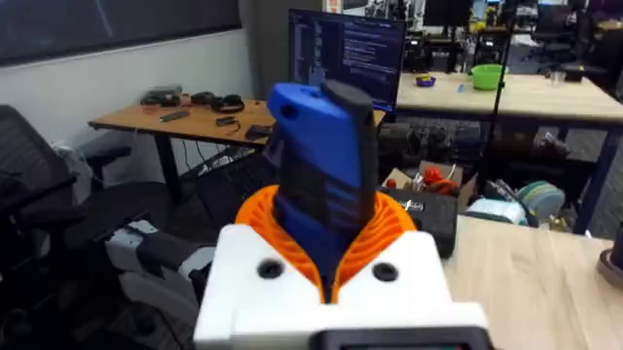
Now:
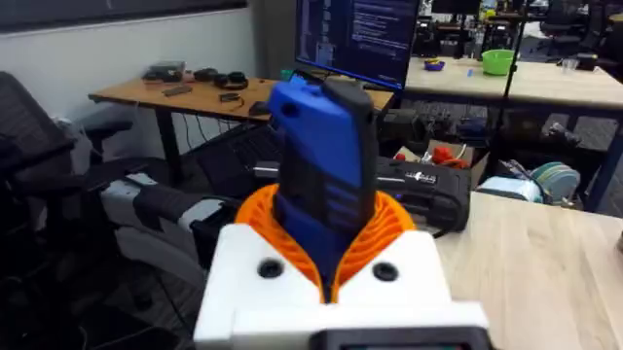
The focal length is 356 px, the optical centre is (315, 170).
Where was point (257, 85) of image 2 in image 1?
[253, 107]
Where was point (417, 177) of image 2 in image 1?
[406, 205]
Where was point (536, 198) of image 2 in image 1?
[521, 220]
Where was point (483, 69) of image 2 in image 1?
[473, 84]
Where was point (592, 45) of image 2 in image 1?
[582, 52]
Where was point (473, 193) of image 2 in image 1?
[460, 217]
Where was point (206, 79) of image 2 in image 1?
[203, 102]
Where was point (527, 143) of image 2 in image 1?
[519, 155]
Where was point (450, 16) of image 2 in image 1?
[441, 28]
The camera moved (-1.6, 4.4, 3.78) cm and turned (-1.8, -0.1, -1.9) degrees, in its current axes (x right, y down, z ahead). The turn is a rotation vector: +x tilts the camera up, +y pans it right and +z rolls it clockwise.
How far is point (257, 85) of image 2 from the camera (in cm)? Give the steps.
Match in image 1: (253, 107)
Lens distortion: small
Corrected for the turn = (253, 107) rotated by (1.8, 0.1, 1.9) degrees = (256, 93)
Parallax in y = 93 − 85 = 8 px, too small to triangulate
Estimated depth ≈ 203.8 cm
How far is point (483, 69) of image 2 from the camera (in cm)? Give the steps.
Match in image 1: (473, 84)
Lens distortion: small
Corrected for the turn = (473, 84) rotated by (1.8, 0.1, 1.9) degrees = (478, 77)
Parallax in y = 77 − 69 = 8 px, too small to triangulate
Estimated depth ≈ 231.6 cm
